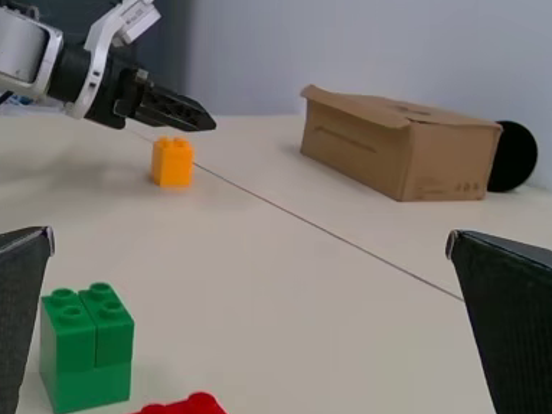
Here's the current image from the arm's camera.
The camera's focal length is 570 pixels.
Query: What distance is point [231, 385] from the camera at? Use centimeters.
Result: 24.5 centimeters
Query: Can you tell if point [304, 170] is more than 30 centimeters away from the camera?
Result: Yes
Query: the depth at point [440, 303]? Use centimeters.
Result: 35.5 centimeters
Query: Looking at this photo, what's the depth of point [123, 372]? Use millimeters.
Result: 221 millimeters
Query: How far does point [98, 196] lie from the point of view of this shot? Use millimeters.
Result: 453 millimeters
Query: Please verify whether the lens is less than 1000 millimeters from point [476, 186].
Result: Yes
